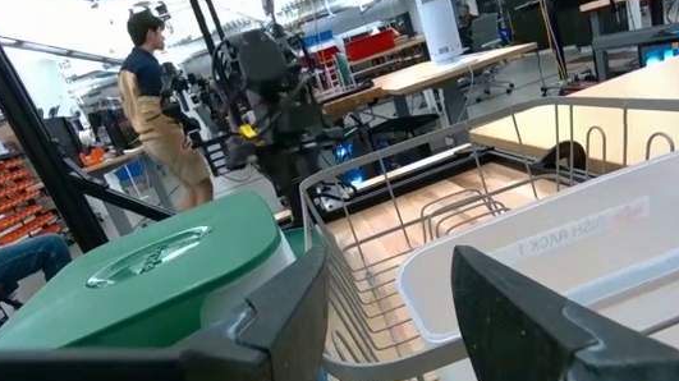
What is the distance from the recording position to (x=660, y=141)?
0.582m

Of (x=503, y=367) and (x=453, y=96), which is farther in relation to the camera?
(x=453, y=96)

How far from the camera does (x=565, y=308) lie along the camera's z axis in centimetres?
7.0

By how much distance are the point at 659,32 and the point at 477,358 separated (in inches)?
140.44

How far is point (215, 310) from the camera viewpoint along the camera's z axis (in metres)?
0.151

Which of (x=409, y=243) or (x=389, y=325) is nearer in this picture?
(x=389, y=325)

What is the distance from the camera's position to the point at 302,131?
594 millimetres

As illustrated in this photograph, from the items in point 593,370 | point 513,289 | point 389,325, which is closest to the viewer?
point 593,370

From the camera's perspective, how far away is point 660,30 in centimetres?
274.0

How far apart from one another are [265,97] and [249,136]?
56mm

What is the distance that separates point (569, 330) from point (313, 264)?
0.171ft

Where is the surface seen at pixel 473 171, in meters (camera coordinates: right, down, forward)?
(0.239, -0.033, 0.729)

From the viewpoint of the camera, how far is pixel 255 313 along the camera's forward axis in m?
0.069

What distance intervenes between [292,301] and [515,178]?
0.630m

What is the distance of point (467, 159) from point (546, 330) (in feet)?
2.440

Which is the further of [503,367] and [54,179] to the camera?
[54,179]

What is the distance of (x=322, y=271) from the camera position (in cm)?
9.6

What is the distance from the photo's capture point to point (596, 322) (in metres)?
0.065

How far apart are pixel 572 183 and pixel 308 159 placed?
0.366 meters

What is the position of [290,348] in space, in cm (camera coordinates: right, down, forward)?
(-0.8, 2.7, 6.9)

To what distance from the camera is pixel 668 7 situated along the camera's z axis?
2.923 m

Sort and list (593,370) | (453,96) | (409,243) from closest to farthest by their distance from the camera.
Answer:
(593,370) → (409,243) → (453,96)

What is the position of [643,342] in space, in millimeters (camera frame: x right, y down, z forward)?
(45, 23, 59)
